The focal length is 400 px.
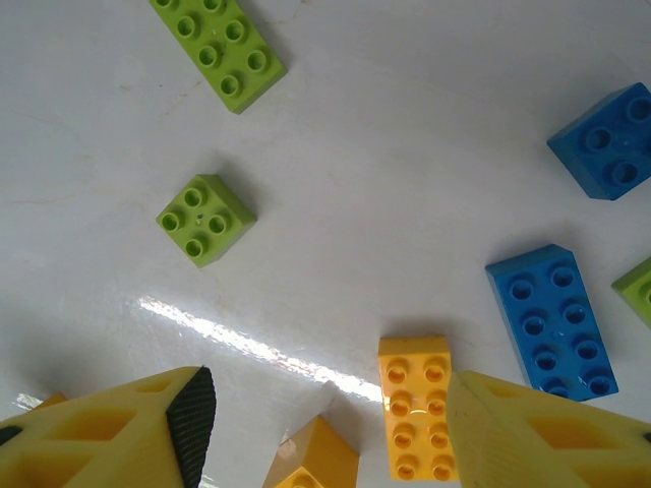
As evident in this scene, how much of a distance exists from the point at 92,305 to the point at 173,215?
9.0cm

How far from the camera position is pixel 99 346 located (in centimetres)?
22.6

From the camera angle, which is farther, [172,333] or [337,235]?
[172,333]

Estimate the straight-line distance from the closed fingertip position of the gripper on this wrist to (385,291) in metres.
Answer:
0.103

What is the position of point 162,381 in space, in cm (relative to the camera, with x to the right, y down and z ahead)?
(-3.3, 2.8, 8.2)

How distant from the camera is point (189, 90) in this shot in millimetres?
193

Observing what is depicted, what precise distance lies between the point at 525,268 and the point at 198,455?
138 millimetres

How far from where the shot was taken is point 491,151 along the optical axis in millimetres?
174

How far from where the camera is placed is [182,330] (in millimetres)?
215

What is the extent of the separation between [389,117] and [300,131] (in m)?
0.041

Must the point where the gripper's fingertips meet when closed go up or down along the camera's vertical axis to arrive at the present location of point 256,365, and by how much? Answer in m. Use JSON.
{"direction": "down", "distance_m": 0.031}

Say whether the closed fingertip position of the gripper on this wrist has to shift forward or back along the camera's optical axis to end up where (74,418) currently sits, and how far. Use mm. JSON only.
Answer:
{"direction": "back", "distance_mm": 26}

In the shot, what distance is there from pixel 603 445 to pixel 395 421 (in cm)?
13.0

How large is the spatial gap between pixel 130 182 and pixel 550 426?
0.205m

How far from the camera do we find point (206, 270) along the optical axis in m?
0.207

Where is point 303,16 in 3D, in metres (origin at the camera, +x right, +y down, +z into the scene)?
(-0.009, -0.102, 0.178)

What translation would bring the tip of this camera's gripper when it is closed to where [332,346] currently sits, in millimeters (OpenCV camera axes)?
(3, 18, 108)

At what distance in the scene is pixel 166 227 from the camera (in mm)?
183

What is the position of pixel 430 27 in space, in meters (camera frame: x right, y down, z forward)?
(0.046, -0.093, 0.170)

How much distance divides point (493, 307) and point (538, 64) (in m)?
0.107

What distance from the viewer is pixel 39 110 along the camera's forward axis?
208 mm

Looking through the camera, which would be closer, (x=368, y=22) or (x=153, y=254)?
(x=368, y=22)

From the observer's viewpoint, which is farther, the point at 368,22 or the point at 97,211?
the point at 97,211

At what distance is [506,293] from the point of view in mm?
165

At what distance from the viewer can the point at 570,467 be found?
0.184 ft
